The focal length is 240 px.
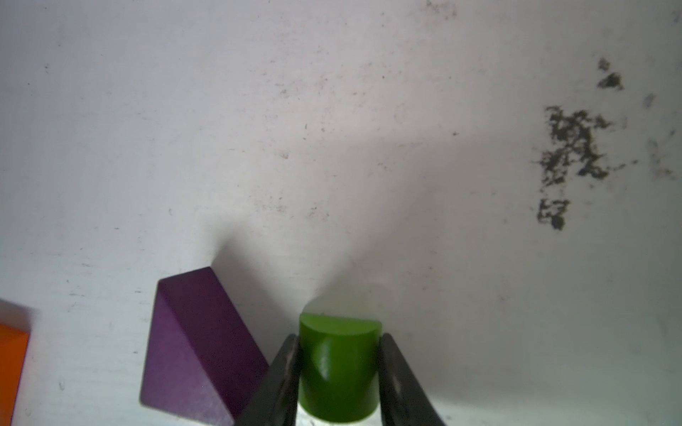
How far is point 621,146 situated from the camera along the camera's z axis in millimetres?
97

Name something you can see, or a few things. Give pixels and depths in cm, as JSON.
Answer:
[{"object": "green half-round block", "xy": [338, 376], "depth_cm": 8.5}, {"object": "purple triangle", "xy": [194, 350], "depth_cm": 8.4}]

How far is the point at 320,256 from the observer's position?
0.356ft

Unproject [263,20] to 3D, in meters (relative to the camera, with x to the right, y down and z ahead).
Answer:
(-0.037, -0.087, 0.117)

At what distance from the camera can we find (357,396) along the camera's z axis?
0.086 m

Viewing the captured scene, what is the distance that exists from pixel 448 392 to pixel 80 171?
0.203 m

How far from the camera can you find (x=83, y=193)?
12.3cm

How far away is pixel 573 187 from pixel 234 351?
0.501 feet

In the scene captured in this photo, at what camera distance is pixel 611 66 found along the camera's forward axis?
99 millimetres

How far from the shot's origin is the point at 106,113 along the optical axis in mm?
124

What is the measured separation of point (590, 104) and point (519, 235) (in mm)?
59

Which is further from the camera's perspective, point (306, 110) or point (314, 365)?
point (306, 110)

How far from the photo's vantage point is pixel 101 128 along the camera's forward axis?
0.406ft

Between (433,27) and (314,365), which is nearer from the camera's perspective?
(314,365)

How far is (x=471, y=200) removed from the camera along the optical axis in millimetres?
103

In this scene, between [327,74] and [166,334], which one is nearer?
[166,334]

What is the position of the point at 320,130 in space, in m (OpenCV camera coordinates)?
(-0.008, -0.035, 0.111)

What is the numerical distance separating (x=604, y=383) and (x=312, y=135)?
15.1 centimetres
